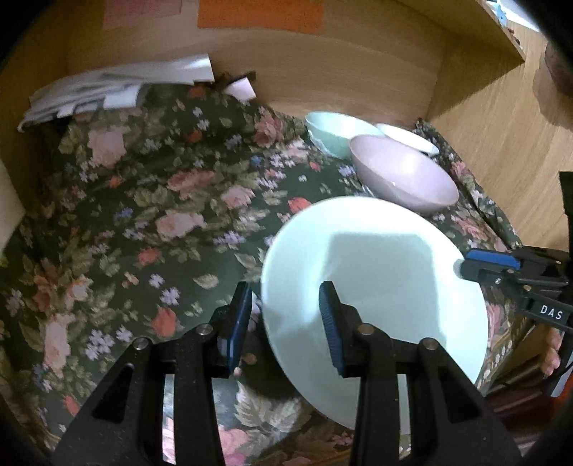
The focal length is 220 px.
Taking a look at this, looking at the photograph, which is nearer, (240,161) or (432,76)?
(240,161)

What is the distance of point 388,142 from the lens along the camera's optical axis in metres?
0.292

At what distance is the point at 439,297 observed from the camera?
5.55 inches

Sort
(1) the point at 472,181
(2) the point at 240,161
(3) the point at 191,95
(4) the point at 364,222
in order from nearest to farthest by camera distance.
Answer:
(4) the point at 364,222
(3) the point at 191,95
(2) the point at 240,161
(1) the point at 472,181

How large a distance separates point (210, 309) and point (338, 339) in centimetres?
10.0

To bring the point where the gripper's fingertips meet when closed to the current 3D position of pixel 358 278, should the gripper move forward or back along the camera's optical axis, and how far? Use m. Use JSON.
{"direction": "forward", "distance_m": 0.022}

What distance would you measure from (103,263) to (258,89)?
0.354m

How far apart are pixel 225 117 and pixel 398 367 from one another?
0.303 m

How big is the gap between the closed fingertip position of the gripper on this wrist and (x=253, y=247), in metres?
0.065

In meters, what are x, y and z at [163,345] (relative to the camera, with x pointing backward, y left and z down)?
(-0.069, 0.049, 0.045)

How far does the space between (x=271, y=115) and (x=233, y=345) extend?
1.062 ft

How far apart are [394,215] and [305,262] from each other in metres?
0.104

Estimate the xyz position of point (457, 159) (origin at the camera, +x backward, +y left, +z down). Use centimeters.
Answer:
(-34.3, -36.2, -15.2)

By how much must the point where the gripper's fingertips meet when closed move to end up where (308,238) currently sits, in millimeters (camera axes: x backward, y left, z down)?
(-24, -16, -30)

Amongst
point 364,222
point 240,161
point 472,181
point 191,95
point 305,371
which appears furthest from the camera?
point 472,181

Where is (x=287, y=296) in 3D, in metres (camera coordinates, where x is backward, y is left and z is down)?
(-0.125, 0.000, 0.038)

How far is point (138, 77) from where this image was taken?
0.149 metres

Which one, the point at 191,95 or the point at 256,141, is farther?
the point at 256,141

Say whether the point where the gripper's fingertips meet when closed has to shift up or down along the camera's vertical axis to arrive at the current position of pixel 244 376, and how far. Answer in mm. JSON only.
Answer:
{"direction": "down", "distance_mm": 53}

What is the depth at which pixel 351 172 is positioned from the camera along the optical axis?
1.005ft

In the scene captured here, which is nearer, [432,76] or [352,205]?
[352,205]

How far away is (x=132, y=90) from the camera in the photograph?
144 millimetres

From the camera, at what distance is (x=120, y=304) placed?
127 millimetres

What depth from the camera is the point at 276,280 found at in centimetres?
12.7

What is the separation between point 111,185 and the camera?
0.710ft

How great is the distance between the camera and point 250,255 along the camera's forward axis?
178 mm

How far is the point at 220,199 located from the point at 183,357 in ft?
0.617
